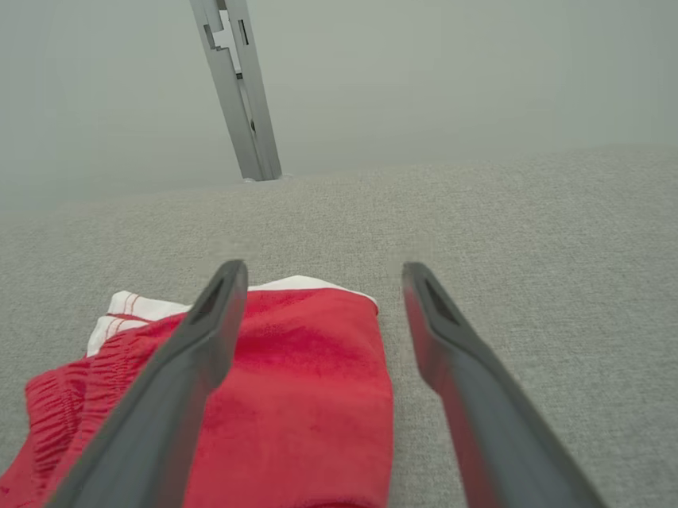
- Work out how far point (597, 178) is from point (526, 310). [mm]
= 187
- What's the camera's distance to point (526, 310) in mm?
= 226
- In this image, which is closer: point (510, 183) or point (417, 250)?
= point (417, 250)
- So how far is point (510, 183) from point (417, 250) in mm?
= 129
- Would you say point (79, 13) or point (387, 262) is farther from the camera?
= point (79, 13)
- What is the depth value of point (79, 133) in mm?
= 659
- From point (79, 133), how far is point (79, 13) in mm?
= 199
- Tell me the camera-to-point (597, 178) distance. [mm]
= 340
